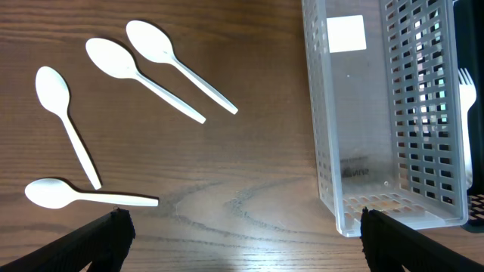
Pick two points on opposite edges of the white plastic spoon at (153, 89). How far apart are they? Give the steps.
Physical size ≈ 15.9 cm
Opposite edges: (88, 40), (190, 117)
Size in pixels = √((190 - 88)² + (117 - 40)²) = 128 px
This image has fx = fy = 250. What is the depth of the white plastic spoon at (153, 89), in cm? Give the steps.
Depth = focal length · physical size / size in pixels = 250 · 15.9 / 128 = 31.1 cm
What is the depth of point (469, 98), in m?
0.32
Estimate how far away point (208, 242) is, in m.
0.32
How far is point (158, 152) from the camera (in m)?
0.31
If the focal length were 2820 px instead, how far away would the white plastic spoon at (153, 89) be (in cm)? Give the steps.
Depth = focal length · physical size / size in pixels = 2820 · 15.9 / 128 = 350.3 cm
